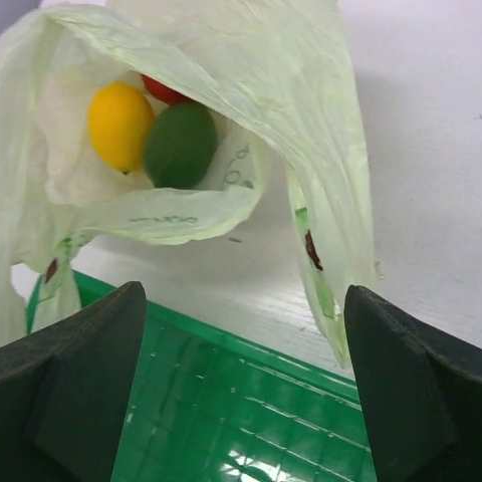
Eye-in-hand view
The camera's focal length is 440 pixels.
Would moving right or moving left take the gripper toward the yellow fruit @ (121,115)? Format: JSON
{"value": "left"}
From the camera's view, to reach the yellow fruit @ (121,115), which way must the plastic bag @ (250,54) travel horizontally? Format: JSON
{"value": "left"}
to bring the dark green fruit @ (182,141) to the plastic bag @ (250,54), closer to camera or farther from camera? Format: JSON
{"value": "closer"}
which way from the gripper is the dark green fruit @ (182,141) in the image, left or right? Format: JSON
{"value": "left"}
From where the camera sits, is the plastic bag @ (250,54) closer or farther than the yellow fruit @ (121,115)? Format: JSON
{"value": "closer"}
